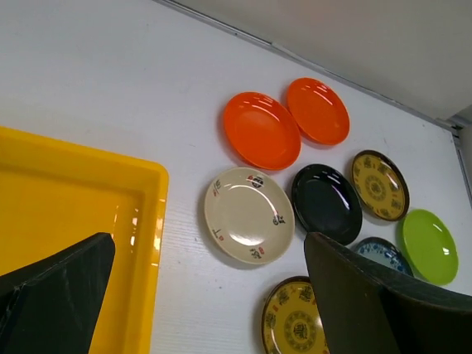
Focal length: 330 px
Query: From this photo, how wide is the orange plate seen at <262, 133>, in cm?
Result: 15.0 centimeters.
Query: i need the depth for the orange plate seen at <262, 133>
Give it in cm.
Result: 56.0 centimeters.
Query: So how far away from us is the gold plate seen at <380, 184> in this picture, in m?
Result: 0.644 meters.
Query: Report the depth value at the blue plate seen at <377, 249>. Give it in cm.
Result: 57.6 centimeters.
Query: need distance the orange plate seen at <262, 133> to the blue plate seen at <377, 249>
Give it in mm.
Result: 290 millimeters.
